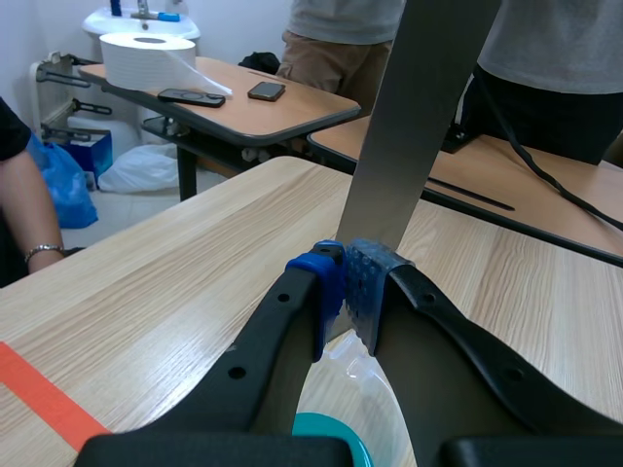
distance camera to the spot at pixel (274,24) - 91.7 in
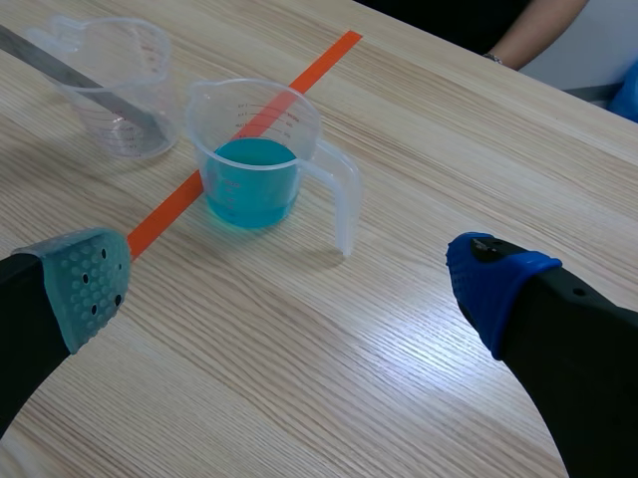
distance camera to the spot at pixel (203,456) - 9.6 in
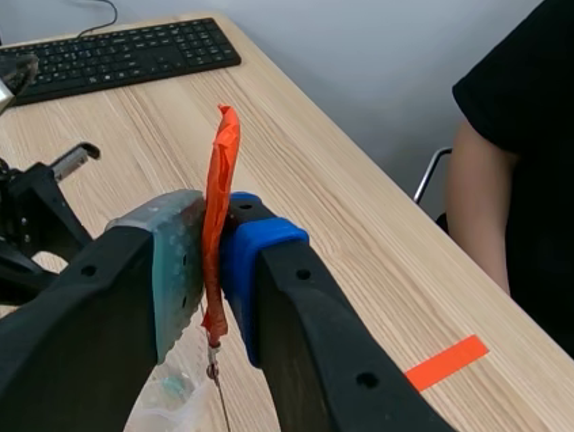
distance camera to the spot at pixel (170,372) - 16.9 in
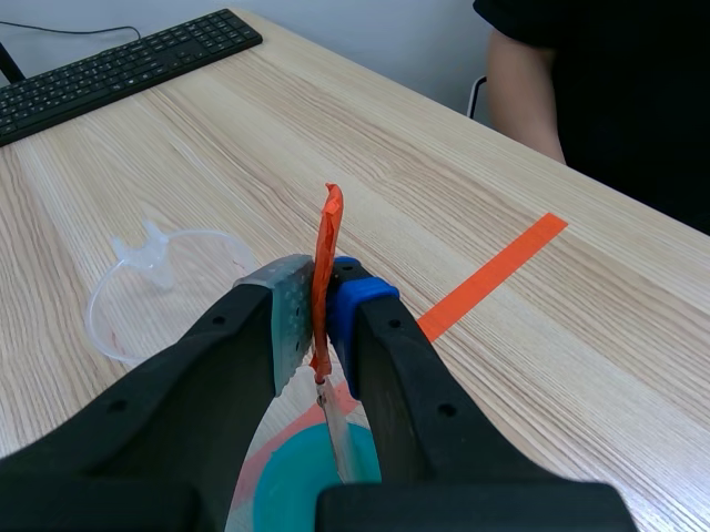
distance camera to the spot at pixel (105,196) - 17.2 in
